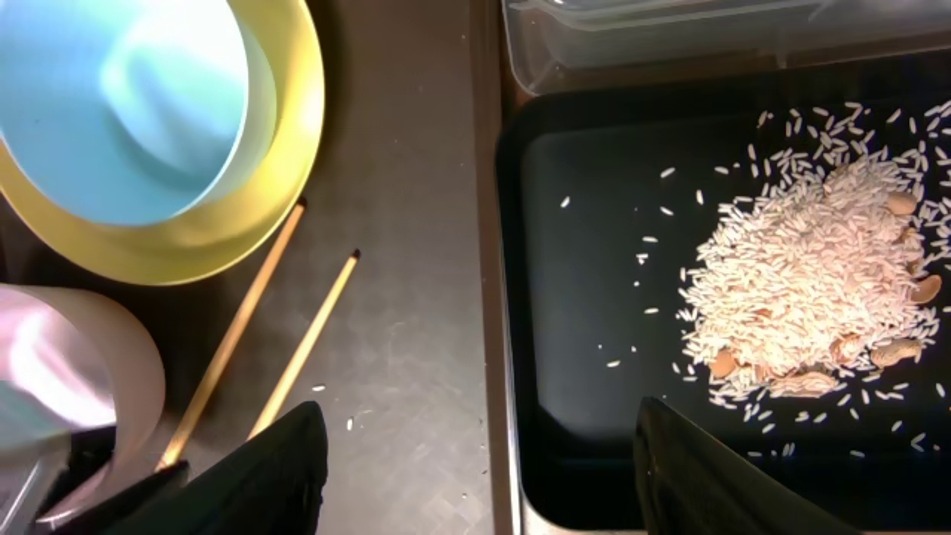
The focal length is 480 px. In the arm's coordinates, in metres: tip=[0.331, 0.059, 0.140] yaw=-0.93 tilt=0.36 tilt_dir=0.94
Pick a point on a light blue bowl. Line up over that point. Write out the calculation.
Light blue bowl: at (124, 69)
Going straight down, the gripper lands at: (503, 316)
Offset right in the picture: about -0.196 m
Offset up in the picture: about 0.121 m
Picture right, in the arm's axes = (cos(yaw), sin(yaw)) = (cos(-0.93), sin(-0.93)) = (0.598, -0.802)
Picture up, in the arm's axes = (-sin(yaw), cos(yaw)) = (0.802, 0.598)
Move = offset right * picture right + offset up * picture up = -0.196 * (0.598, -0.802) + 0.121 * (0.802, 0.598) = (-0.020, 0.230) m
Goal = tip + move = (0.331, 0.059) + (-0.020, 0.230) = (0.311, 0.289) m
Distance to move = sqrt((-0.020)^2 + 0.230^2) = 0.231 m
Lined up to begin with (within 0.02 m)? 0.231 >= 0.02, so no
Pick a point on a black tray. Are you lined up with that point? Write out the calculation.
Black tray: at (589, 143)
Going straight down, the gripper lands at: (503, 316)
Offset right in the picture: about 0.038 m
Offset up in the picture: about 0.081 m
Picture right, in the arm's axes = (cos(yaw), sin(yaw)) = (cos(-0.93), sin(-0.93)) = (0.598, -0.802)
Picture up, in the arm's axes = (-sin(yaw), cos(yaw)) = (0.802, 0.598)
Move = offset right * picture right + offset up * picture up = 0.038 * (0.598, -0.802) + 0.081 * (0.802, 0.598) = (0.088, 0.018) m
Goal = tip + move = (0.331, 0.059) + (0.088, 0.018) = (0.419, 0.077) m
Distance to move = sqrt(0.088^2 + 0.018^2) = 0.090 m
Lined up (within 0.02 m)? 0.090 >= 0.02, so no
